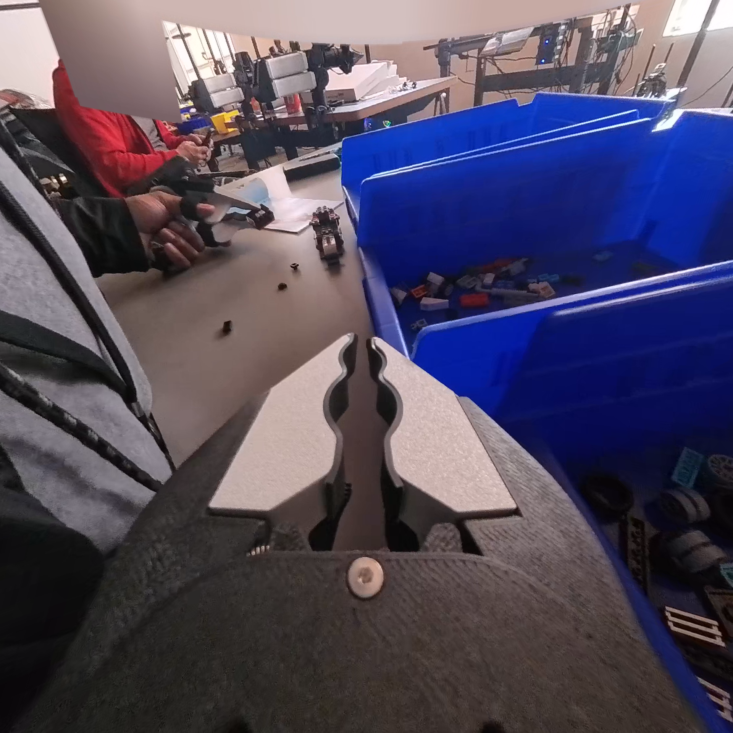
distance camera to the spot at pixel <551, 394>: 138 mm.
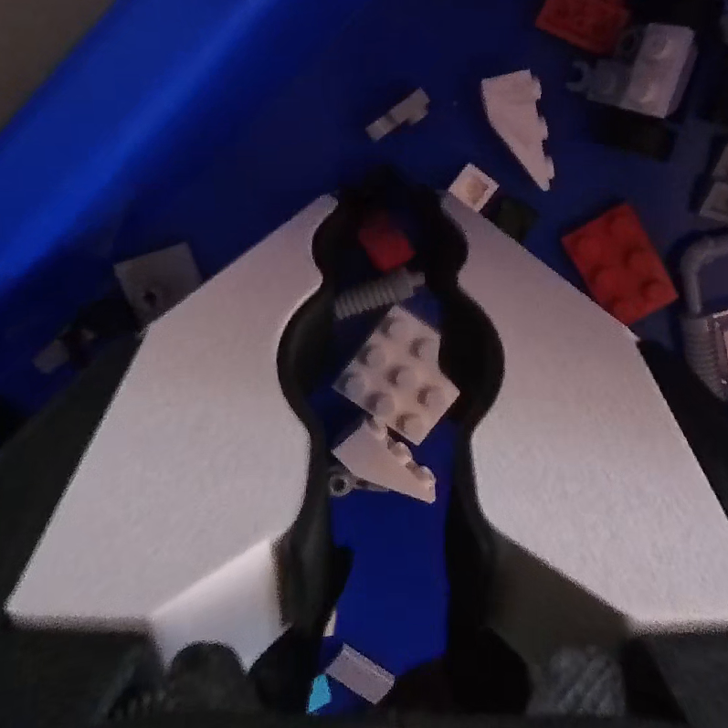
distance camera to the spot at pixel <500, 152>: 149 mm.
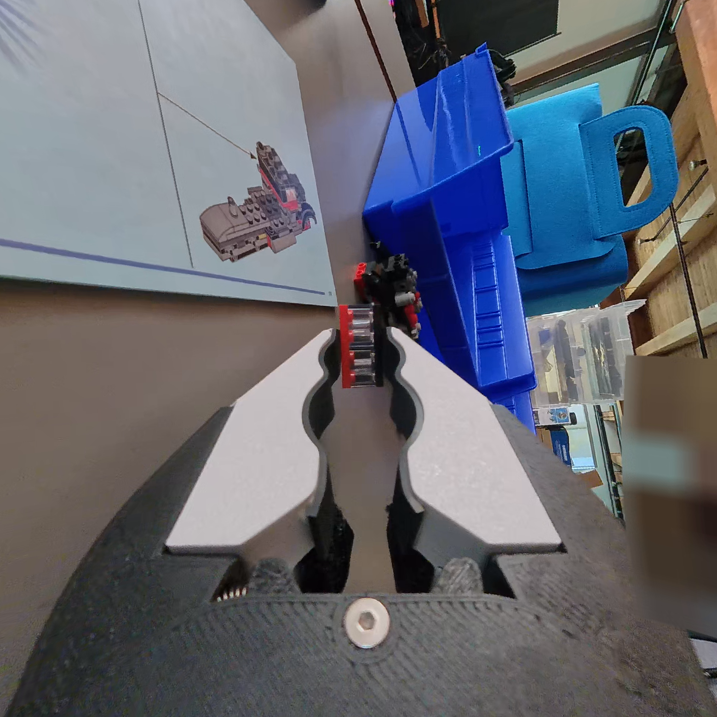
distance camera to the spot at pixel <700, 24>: 3361 mm.
